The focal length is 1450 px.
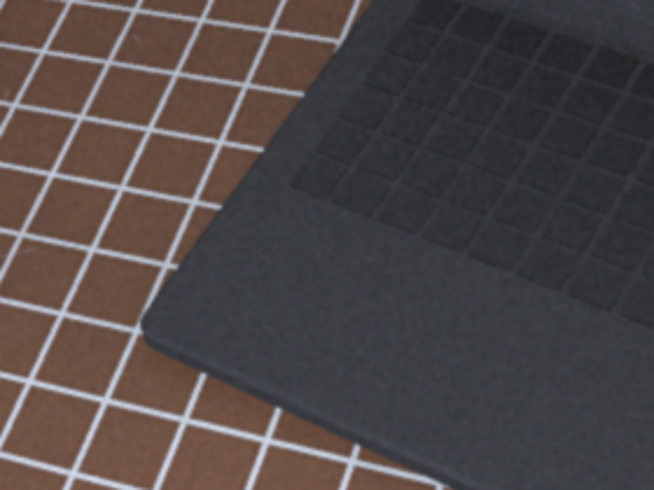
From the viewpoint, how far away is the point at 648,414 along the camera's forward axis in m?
0.49

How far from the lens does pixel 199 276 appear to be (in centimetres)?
54.0

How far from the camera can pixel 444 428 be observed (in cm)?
49.4

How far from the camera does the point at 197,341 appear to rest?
523 millimetres
